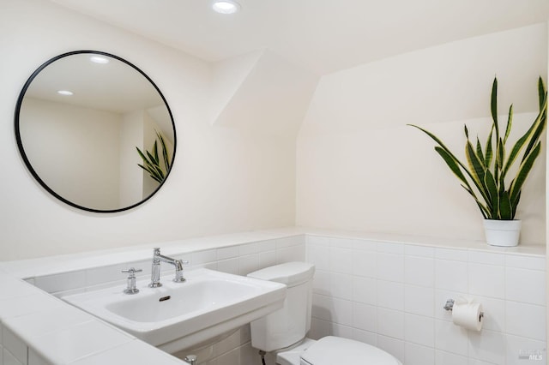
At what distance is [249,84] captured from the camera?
2262 millimetres

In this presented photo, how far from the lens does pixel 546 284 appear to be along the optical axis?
1636 millimetres

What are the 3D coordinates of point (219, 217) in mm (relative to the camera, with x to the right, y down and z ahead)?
(-369, 232, 2402)

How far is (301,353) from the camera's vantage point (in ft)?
6.36

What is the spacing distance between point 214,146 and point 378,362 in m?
1.56

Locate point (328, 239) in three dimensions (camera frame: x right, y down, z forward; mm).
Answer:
(356, 379, 2393)

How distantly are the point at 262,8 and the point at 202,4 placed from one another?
28cm

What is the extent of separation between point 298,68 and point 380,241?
4.02 feet

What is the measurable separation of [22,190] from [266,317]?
1.31m

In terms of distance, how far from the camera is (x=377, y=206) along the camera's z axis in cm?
255

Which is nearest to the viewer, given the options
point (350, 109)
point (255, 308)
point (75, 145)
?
point (255, 308)

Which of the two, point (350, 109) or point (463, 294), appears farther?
point (350, 109)

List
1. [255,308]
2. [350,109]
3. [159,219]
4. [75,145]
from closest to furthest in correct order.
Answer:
1. [255,308]
2. [75,145]
3. [159,219]
4. [350,109]

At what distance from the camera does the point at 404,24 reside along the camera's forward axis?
1791mm

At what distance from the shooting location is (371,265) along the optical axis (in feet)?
7.20

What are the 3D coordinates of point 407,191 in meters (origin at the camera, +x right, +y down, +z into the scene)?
(0.89, 0.06, 2.42)

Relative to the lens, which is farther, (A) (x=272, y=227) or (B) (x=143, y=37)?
(A) (x=272, y=227)

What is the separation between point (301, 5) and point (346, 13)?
0.22m

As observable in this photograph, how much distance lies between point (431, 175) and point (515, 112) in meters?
0.57

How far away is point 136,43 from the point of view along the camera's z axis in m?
1.98

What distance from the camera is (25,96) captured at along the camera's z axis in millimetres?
1580

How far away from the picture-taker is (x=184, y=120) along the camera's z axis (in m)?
2.21

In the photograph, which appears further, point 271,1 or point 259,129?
point 259,129
